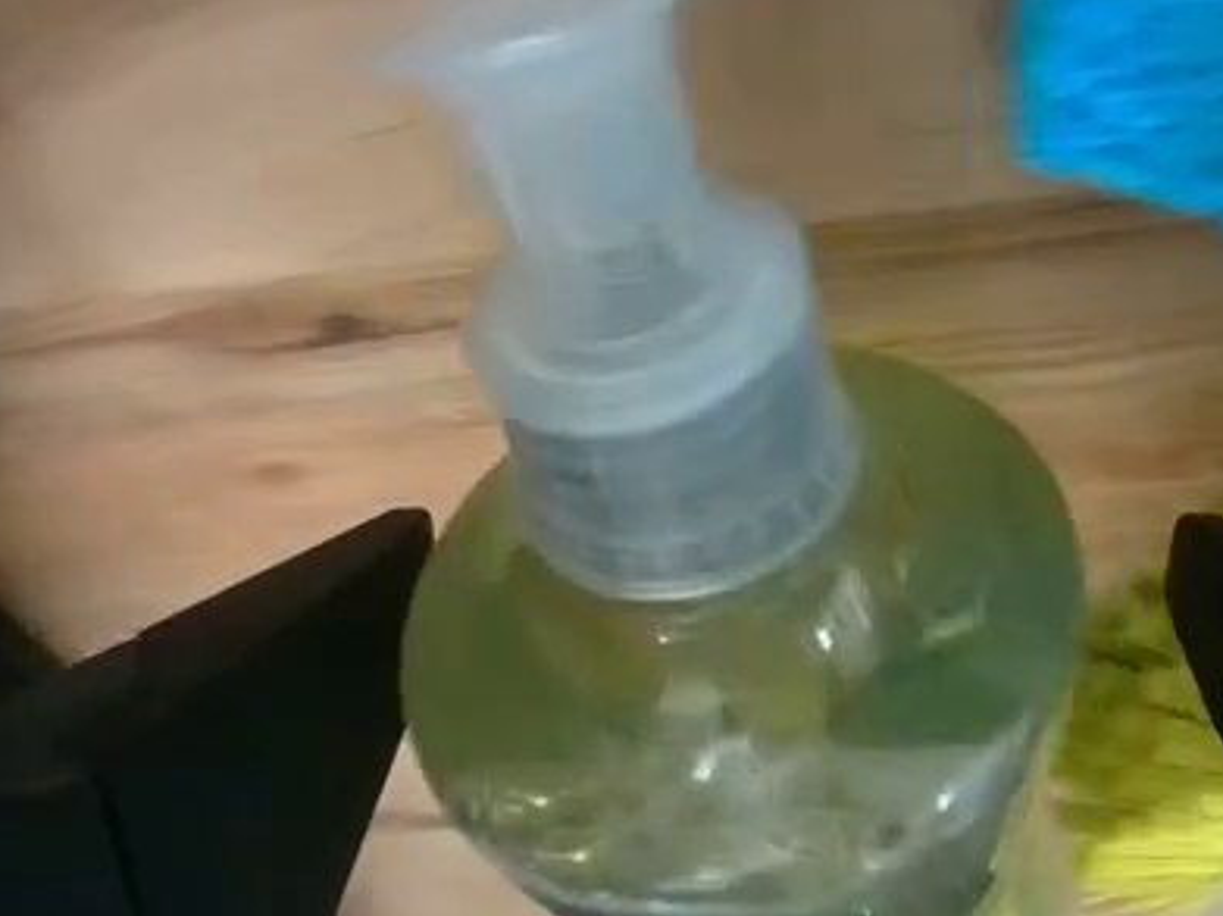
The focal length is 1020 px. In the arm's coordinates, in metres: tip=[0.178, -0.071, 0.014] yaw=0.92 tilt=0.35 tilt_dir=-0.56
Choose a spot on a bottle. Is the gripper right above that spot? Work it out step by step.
Bottle: pixel (739, 648)
Going straight down, the gripper lands at: (805, 438)
Offset right in the image ≈ -0.010 m
Offset up in the image ≈ 0.021 m, ignoring height (the point only appears below the landing spot because of the viewpoint)
Image right, in the arm's axes = (cos(yaw), sin(yaw)) = (cos(0.92), sin(0.92)) = (0.606, 0.796)
Image up, in the arm's axes = (-sin(yaw), cos(yaw)) = (-0.796, 0.606)
Move = offset right × image right + offset up × image up = -0.010 × (0.606, 0.796) + 0.021 × (-0.796, 0.606) = (-0.023, 0.005) m
New position = tip + move = (0.178, -0.071) + (-0.023, 0.005) = (0.155, -0.066) m
Distance to move = √((-0.023)² + 0.005²) = 0.024 m
Lined up (within 0.02 m)? 0.024 ≥ 0.02, so no
